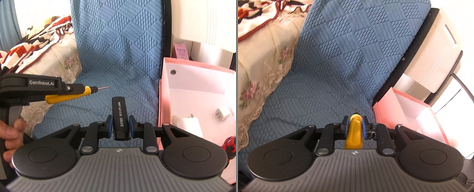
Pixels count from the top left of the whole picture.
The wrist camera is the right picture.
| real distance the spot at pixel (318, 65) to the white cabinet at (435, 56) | 495mm |
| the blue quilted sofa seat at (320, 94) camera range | 377mm |
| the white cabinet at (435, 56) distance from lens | 375mm |
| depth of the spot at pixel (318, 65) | 384mm |
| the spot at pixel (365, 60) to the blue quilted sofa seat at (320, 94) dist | 203mm |
